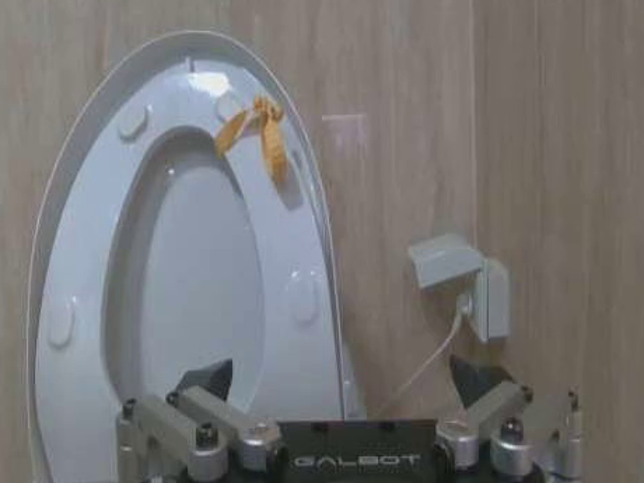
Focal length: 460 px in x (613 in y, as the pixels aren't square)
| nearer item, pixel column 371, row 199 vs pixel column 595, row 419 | pixel column 595, row 419 |
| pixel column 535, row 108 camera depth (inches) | 26 |
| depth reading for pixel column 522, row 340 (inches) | 29 |
